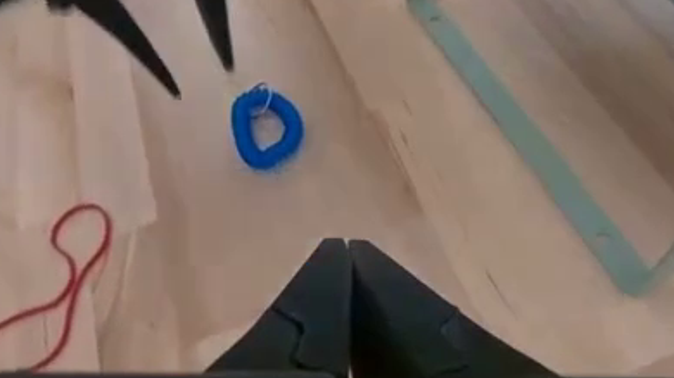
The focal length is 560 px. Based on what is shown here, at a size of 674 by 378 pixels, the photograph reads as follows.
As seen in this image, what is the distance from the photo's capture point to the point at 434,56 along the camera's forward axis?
34.7 centimetres

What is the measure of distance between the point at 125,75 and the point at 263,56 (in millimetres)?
105

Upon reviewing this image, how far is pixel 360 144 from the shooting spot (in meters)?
0.326

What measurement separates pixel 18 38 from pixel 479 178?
386mm

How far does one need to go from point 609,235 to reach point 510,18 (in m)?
0.151

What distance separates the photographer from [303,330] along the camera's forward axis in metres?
0.069

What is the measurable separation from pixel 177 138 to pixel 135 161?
0.030 meters

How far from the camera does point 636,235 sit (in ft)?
0.882

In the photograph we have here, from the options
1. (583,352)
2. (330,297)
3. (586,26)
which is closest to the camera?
(330,297)

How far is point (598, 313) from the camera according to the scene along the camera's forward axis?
25.6 centimetres

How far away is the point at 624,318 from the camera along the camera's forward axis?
25.3 centimetres

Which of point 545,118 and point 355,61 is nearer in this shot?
point 545,118

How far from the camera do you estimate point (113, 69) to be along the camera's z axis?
40.0 centimetres

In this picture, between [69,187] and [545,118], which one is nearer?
[545,118]

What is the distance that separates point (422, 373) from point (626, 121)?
281 mm

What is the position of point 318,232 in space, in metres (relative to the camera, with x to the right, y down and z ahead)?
(-0.010, 0.023, 0.303)

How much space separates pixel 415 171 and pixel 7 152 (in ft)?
0.927

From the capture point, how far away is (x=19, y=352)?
0.985 ft

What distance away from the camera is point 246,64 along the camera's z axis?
37.5cm

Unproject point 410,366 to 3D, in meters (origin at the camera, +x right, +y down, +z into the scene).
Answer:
(0.008, 0.020, 0.066)

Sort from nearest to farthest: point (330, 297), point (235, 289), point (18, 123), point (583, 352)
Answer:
1. point (330, 297)
2. point (583, 352)
3. point (235, 289)
4. point (18, 123)

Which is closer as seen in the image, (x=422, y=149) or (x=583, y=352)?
(x=583, y=352)

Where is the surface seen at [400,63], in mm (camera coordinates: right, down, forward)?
(39, -79, 349)
